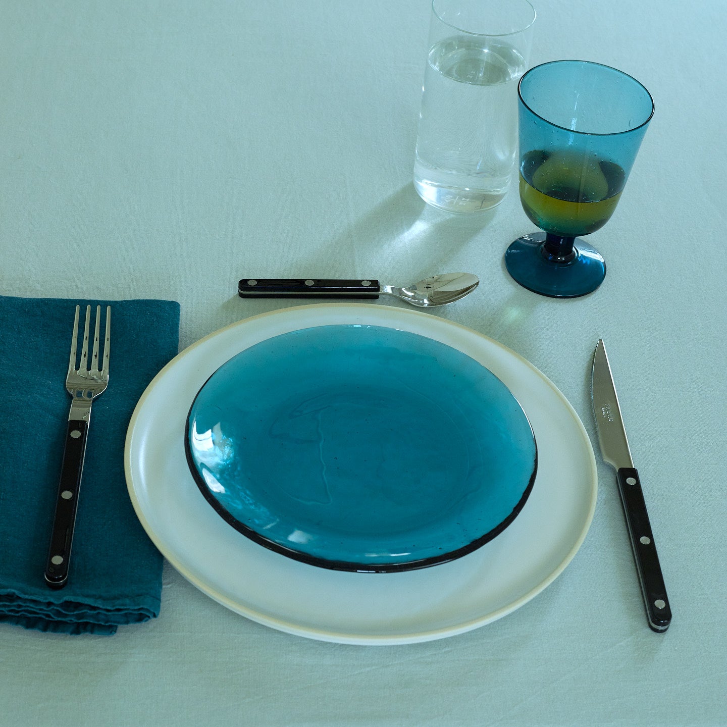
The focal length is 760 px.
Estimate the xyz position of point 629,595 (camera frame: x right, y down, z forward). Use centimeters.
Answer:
(19, 16, 53)

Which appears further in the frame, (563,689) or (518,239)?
(518,239)

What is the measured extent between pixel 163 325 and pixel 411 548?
32 centimetres

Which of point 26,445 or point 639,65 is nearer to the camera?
point 26,445

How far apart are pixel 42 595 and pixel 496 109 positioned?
625 mm

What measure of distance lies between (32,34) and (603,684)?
112cm

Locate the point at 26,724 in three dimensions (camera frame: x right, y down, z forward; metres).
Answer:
(-0.20, 0.21, 0.45)

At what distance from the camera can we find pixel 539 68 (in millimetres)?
727

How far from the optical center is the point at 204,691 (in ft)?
1.54

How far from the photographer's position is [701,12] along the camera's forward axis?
125 centimetres

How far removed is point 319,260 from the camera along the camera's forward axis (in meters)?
0.79

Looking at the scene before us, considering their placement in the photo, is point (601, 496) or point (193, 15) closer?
point (601, 496)

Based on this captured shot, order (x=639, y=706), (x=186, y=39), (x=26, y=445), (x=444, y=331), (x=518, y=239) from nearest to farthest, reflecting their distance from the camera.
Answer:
(x=639, y=706), (x=26, y=445), (x=444, y=331), (x=518, y=239), (x=186, y=39)

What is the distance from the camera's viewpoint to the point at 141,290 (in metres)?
0.75

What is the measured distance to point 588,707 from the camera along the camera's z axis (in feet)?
1.55

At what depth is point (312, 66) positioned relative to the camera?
108cm

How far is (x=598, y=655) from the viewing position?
0.50 m

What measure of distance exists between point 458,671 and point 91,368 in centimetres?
38

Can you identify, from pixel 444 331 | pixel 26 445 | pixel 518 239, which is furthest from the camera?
pixel 518 239

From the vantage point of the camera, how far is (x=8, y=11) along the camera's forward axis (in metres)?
1.15

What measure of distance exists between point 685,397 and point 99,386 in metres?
0.51

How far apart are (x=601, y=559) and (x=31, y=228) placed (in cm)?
65

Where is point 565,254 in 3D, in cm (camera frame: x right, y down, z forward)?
(21, -11, 79)
